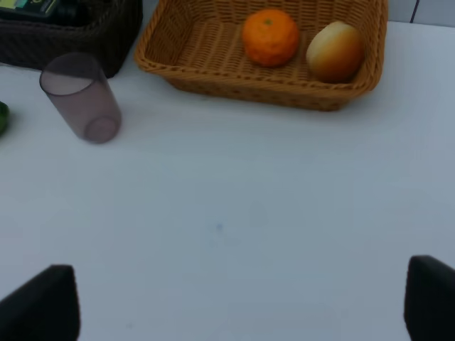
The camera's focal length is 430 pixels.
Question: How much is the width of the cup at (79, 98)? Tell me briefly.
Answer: The width of the cup at (79, 98) is 6.5 centimeters.

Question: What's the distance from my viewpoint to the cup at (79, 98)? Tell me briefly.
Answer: The distance from the camera to the cup at (79, 98) is 47.3 centimeters.

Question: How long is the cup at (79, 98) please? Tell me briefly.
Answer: Tip to tip, the cup at (79, 98) measures about 11.4 centimeters.

